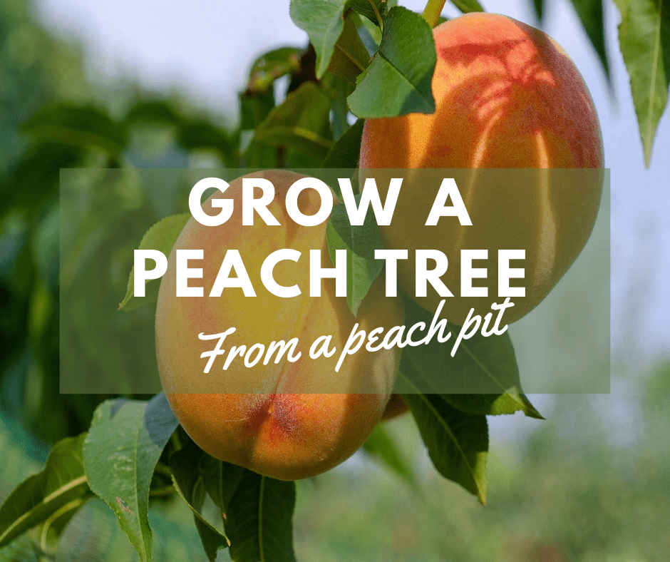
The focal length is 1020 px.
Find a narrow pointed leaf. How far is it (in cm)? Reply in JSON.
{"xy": [356, 251], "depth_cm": 27.1}
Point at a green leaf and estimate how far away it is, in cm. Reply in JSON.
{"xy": [466, 369], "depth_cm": 32.7}
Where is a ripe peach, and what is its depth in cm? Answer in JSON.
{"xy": [495, 131], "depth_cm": 26.4}
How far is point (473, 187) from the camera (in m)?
0.266
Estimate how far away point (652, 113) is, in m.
0.267
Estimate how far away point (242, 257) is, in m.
0.283
